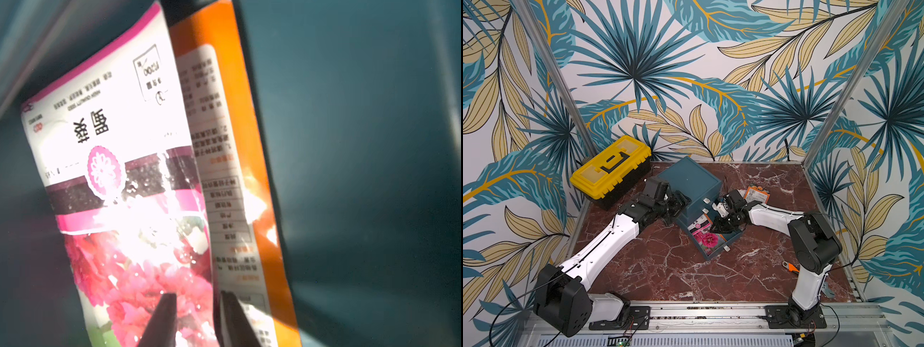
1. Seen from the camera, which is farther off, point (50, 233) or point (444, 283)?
Point (50, 233).
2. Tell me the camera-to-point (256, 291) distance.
10 cm.
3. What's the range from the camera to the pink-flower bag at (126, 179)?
10 cm.
